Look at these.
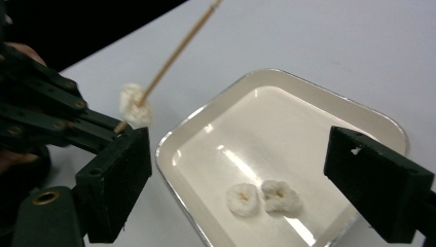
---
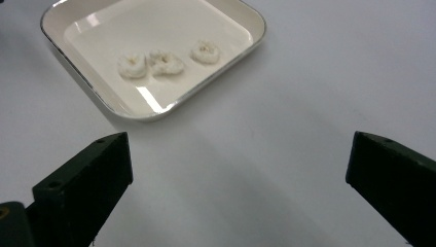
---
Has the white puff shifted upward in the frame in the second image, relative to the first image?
yes
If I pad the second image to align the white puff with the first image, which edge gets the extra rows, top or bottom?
top
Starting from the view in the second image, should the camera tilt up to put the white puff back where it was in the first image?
yes
